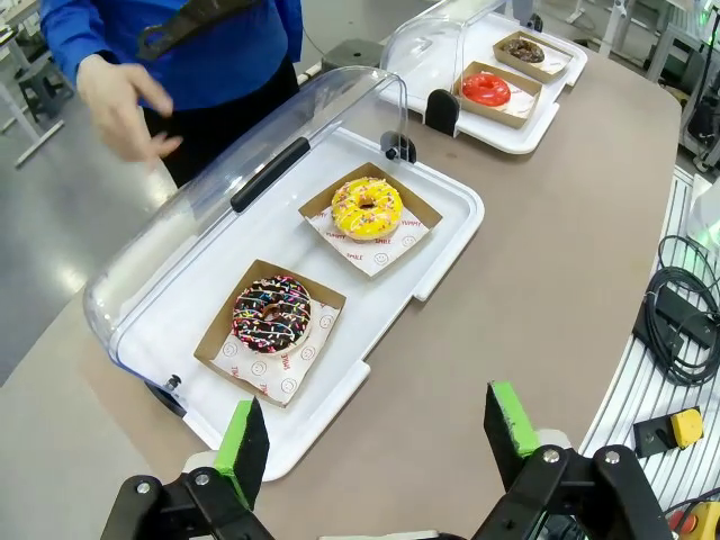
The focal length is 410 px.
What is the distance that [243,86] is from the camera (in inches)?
27.31

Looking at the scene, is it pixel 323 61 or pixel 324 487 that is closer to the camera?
pixel 324 487

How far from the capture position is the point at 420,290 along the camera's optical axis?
18.43 inches

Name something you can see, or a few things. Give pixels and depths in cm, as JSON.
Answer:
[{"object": "yellow donut", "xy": [367, 206], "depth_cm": 54.4}, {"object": "chocolate-brown donut", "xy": [271, 315], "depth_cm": 44.6}]

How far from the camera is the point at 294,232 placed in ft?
1.773

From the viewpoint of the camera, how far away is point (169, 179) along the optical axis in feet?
6.229

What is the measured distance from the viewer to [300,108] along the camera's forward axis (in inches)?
15.74

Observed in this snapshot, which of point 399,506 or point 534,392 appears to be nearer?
point 399,506

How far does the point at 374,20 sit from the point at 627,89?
2.330 meters

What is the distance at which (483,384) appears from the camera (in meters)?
0.436

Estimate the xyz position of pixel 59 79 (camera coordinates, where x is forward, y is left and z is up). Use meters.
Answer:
(2.571, 2.636, 1.723)

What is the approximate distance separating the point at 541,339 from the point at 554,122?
0.416 metres

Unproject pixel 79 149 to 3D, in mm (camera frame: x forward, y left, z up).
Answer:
(2125, 1825, 825)

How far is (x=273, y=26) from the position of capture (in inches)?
25.63

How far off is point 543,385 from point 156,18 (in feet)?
2.407

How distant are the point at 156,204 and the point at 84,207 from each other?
1.680 ft

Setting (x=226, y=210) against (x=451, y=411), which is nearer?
(x=226, y=210)

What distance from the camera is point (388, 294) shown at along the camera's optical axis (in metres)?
0.487
